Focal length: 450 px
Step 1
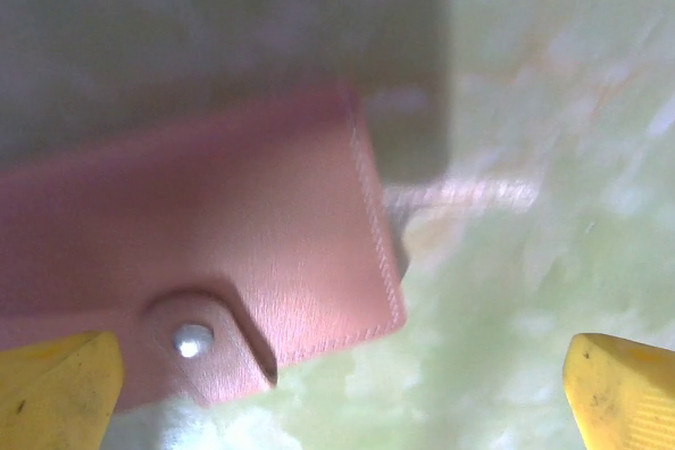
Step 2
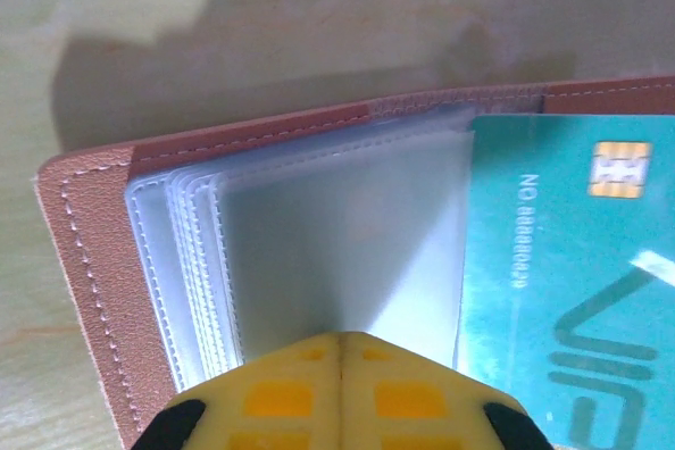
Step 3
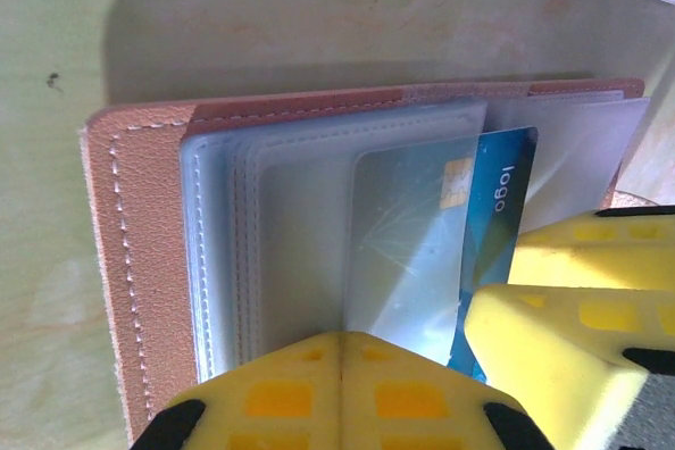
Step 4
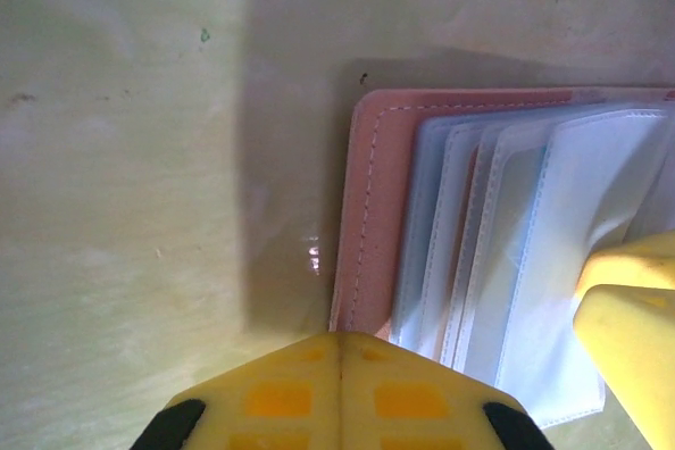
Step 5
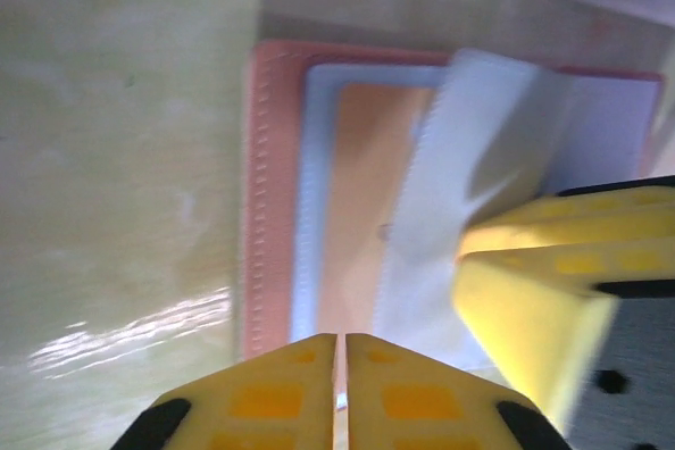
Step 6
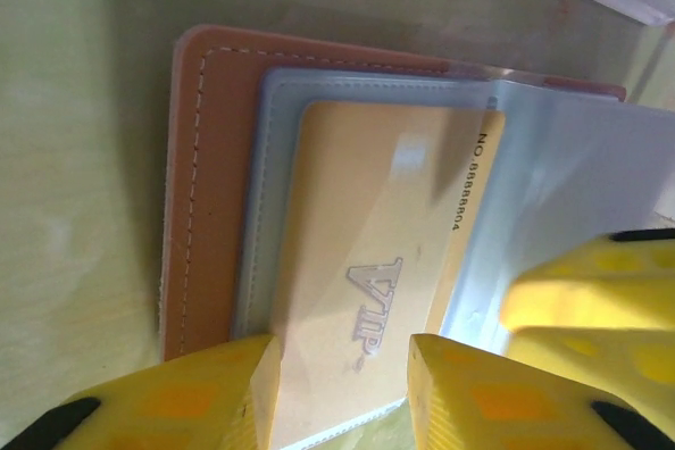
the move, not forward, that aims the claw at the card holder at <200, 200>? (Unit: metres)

About 0.023 m left and 0.035 m up.

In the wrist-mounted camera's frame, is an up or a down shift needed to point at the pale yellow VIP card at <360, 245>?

Up.

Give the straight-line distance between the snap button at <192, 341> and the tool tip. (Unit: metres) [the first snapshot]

Close to 0.041 m.

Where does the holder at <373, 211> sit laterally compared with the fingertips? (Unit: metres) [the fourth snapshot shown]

0.006 m right, approximately.

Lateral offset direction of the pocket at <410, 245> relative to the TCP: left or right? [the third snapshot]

From what I can see, right.

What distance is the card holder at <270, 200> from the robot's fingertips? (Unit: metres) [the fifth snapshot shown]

0.034 m, roughly.

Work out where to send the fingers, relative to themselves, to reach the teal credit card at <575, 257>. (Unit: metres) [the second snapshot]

0.047 m right, 0.016 m up and 0.004 m forward.

